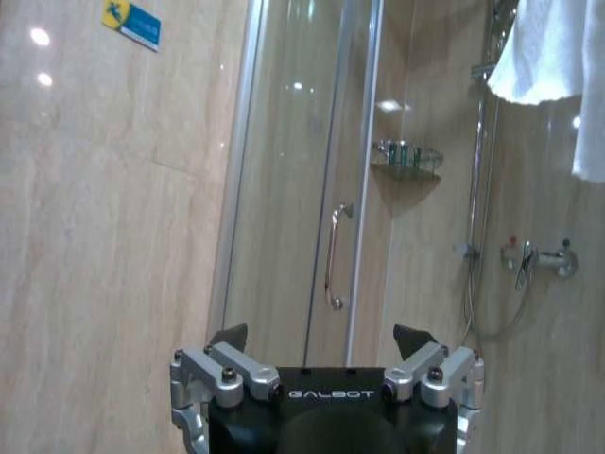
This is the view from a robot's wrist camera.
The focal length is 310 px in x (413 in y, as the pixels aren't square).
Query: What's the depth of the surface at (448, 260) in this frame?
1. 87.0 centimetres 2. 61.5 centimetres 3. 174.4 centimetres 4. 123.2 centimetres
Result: 4
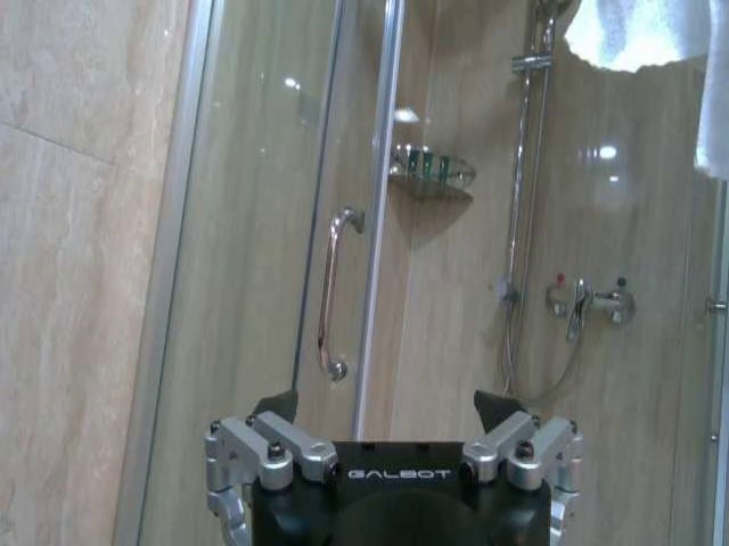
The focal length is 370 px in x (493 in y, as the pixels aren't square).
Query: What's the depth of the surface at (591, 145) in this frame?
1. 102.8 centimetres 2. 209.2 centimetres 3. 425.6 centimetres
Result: 1
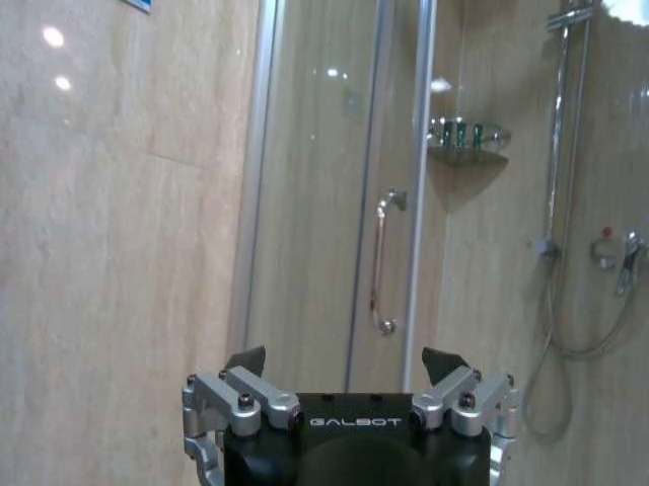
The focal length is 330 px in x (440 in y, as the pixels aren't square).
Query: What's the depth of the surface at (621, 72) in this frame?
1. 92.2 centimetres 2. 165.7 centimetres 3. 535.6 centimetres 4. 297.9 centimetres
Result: 1
